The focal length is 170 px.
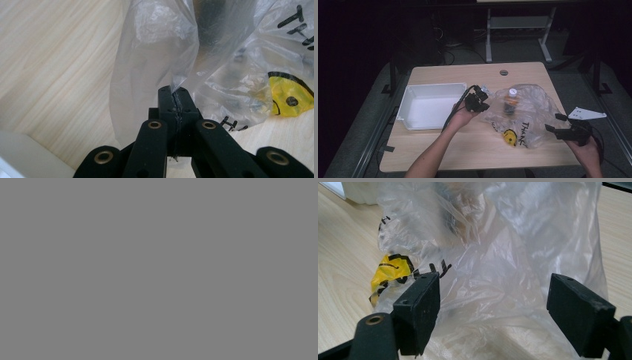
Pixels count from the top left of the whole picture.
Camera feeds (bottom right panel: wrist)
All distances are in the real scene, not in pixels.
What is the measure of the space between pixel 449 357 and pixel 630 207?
0.444m

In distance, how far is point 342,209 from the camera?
13.66 inches

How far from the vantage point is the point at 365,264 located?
254 millimetres

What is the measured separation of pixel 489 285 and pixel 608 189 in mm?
406

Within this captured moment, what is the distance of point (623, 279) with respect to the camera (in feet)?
0.771

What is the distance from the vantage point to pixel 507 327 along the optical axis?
18.9 centimetres

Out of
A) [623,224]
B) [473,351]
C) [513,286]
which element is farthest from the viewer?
[623,224]

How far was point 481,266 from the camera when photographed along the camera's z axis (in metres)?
0.220

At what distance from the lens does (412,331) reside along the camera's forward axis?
66 mm

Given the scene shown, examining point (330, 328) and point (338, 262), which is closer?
point (330, 328)

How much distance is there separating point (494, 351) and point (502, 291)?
2.60 inches

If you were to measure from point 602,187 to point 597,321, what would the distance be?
1.570 ft

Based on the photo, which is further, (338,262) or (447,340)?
(338,262)

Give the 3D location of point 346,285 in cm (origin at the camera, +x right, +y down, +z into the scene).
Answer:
(-17.4, 1.9, 23.2)

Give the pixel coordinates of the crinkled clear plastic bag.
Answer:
[515, 255]

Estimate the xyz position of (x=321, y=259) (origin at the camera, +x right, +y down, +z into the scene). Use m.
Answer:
(-0.233, -0.017, 0.261)

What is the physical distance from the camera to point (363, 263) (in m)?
0.256

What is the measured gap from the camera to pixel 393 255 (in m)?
0.229
